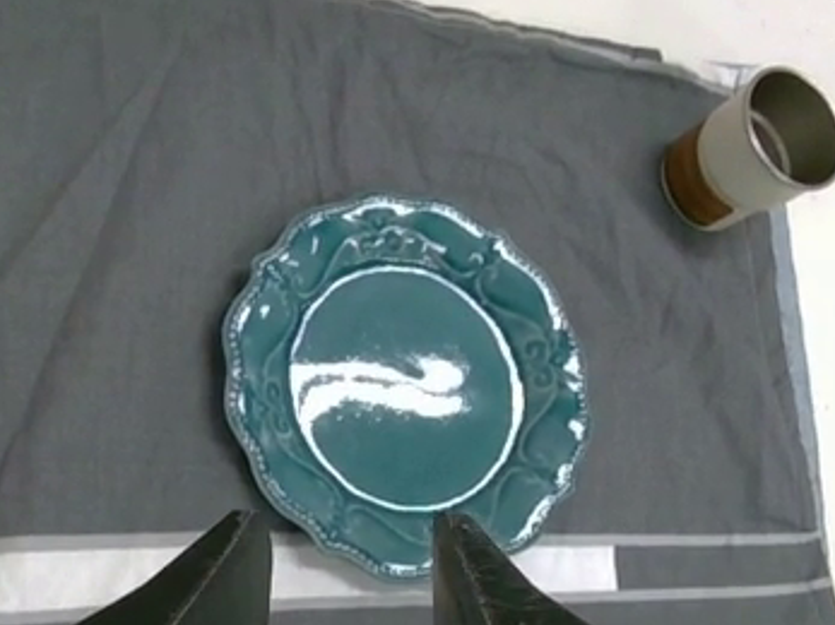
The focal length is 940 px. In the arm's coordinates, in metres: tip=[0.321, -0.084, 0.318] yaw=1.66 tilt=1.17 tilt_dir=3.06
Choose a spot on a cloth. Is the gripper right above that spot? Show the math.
Cloth: at (126, 106)
Spot straight below the gripper: (110, 619)
Offset right in the picture ≈ -0.010 m
Offset up in the picture ≈ 0.251 m
Picture right, in the arm's axes = (cos(yaw), sin(yaw)) = (cos(1.66), sin(1.66)) = (-0.089, 0.996)
Picture up, in the arm's axes = (-sin(yaw), cos(yaw)) = (-0.996, -0.089)
Move = offset right × picture right + offset up × picture up = -0.010 × (-0.089, 0.996) + 0.251 × (-0.996, -0.089) = (-0.249, -0.032) m
Target = tip + move = (0.321, -0.084) + (-0.249, -0.032) = (0.072, -0.116) m
Length of the move = √((-0.249)² + (-0.032)²) = 0.251 m
Lined up (within 0.02 m)? 0.251 ≥ 0.02, so no
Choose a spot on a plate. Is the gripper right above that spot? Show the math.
Plate: at (405, 364)
Spot straight below the gripper: (110, 619)
Offset right in the picture ≈ 0.144 m
Offset up in the picture ≈ 0.135 m
Picture right, in the arm's axes = (cos(yaw), sin(yaw)) = (cos(1.66), sin(1.66)) = (-0.089, 0.996)
Picture up, in the arm's axes = (-sin(yaw), cos(yaw)) = (-0.996, -0.089)
Move = offset right × picture right + offset up × picture up = 0.144 × (-0.089, 0.996) + 0.135 × (-0.996, -0.089) = (-0.147, 0.131) m
Target = tip + move = (0.321, -0.084) + (-0.147, 0.131) = (0.174, 0.047) m
Length of the move = √((-0.147)² + 0.131²) = 0.197 m
Lined up (within 0.02 m)? 0.197 ≥ 0.02, so no
